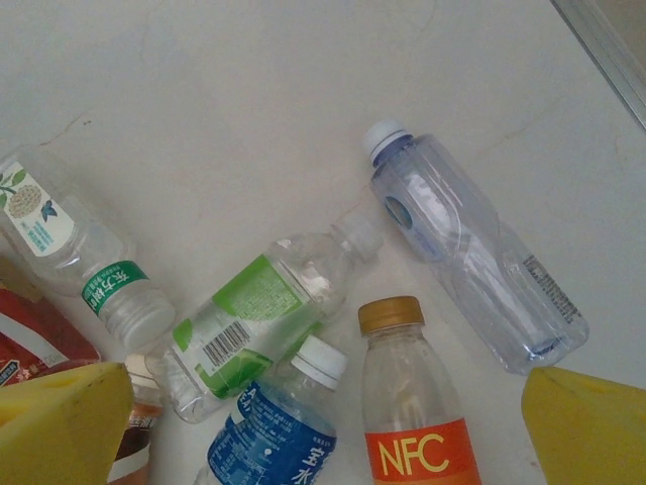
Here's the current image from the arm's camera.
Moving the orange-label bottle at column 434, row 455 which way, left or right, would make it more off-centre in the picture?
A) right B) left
A)
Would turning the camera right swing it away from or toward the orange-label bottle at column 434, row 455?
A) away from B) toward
B)
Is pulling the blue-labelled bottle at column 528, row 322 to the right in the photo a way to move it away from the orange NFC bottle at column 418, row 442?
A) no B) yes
B)
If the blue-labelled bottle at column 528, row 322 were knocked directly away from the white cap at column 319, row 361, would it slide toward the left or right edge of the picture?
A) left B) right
B)
